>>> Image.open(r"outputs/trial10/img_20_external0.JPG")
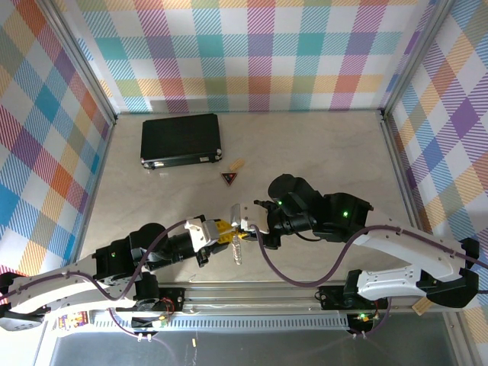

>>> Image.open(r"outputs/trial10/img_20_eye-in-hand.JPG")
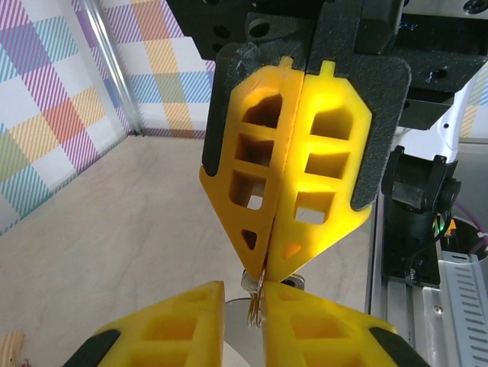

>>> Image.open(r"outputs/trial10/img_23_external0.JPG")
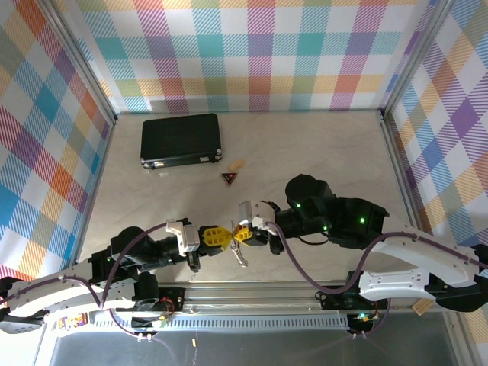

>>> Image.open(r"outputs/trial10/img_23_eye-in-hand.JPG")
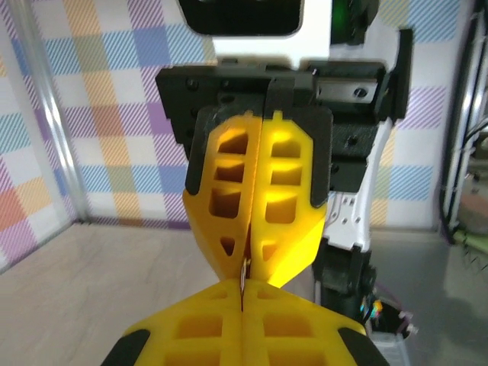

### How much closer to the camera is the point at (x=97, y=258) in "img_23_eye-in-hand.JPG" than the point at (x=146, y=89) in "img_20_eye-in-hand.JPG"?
17.3 centimetres

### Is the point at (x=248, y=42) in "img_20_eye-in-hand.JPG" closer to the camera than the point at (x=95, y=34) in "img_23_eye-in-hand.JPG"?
yes

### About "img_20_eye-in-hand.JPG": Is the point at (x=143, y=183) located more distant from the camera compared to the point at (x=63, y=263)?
yes

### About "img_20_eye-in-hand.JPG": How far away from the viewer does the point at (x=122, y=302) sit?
~44.5 centimetres

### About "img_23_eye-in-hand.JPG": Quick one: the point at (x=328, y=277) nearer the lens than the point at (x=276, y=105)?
no

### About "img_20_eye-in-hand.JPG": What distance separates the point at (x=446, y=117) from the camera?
~33.8 centimetres

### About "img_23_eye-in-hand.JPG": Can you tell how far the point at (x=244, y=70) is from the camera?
~13.0 centimetres

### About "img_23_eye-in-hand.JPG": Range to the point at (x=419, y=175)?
~69.1 centimetres

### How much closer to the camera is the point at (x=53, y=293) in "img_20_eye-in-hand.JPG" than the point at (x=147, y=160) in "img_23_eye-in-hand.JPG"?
38.0 centimetres

